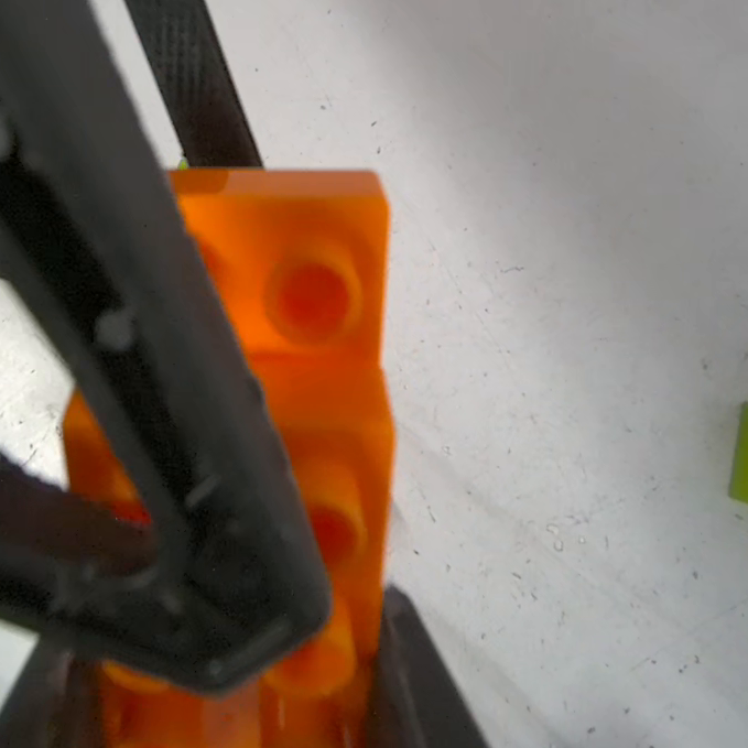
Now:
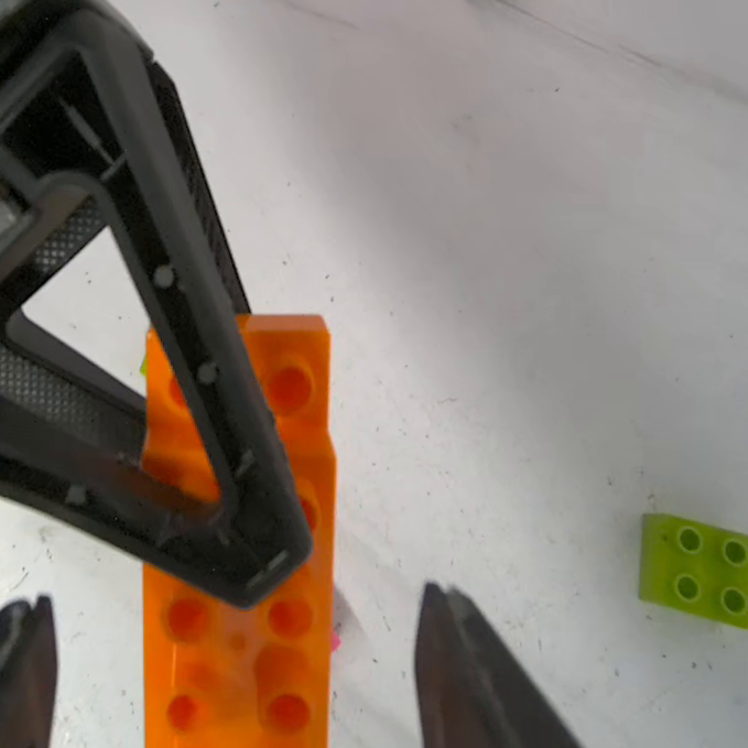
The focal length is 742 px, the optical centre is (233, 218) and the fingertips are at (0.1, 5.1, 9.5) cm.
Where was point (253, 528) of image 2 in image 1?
[225, 582]
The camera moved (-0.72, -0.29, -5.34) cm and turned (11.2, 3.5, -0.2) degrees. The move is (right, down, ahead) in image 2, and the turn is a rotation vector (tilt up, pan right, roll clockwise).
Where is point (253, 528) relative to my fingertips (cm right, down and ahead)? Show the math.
Same point in image 1: (225, 582)
Lens distortion: small
With the camera's turn undone = (225, 582) rotated by (-11.2, -3.5, 0.2) degrees = (174, 785)
Shift in y = 785 − 528 = 257 px
Pixels from centre = 785 − 218 = 567 px
Depth = (focal length × move down − pixels from centre × move ahead) / shift = (742 × (-0.29) − 567 × (-5.34)) / 257 = (-215.18 − (-3027.78)) / 257 = 2812.6 / 257 = 10.9 cm
Right of the camera ≈ 0.3 cm
Down from the camera ≈ 4.3 cm
Offset = (right, down, depth) − fingertips = (0.3, 4.3, 10.9) − (0.1, 5.1, 9.5) = (0.2, -0.8, 1.4) cm
Between the fingers? no
